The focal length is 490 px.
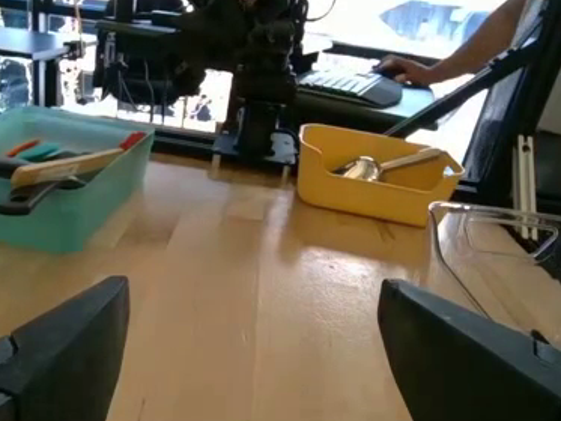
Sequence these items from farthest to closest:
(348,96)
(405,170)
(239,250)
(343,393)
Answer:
(348,96) → (405,170) → (239,250) → (343,393)

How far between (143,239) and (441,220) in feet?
1.309

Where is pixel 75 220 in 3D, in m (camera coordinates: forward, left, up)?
(0.411, 0.182, -0.009)

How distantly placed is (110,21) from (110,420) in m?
1.044

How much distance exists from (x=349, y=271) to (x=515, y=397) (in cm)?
44.0

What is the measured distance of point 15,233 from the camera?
415 mm

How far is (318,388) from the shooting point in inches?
13.32

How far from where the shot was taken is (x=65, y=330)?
0.237ft

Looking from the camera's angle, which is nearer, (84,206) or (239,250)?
(84,206)

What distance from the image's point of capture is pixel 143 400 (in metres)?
0.291

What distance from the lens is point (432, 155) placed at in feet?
2.333

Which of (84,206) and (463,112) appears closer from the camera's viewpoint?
(84,206)

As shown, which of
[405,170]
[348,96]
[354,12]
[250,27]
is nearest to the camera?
[250,27]

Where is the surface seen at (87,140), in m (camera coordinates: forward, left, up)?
(0.612, 0.254, 0.092)

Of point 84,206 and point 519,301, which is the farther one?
point 519,301

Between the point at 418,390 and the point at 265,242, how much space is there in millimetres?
435

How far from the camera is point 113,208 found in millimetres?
513

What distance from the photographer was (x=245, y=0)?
55.0 centimetres

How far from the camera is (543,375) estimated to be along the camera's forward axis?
0.069 m

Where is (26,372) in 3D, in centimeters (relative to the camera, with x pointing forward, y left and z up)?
(5.9, 3.3, -2.1)

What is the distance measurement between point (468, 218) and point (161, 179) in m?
0.426

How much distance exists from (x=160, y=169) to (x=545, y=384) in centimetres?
64.4

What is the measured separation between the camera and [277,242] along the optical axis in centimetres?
53.3
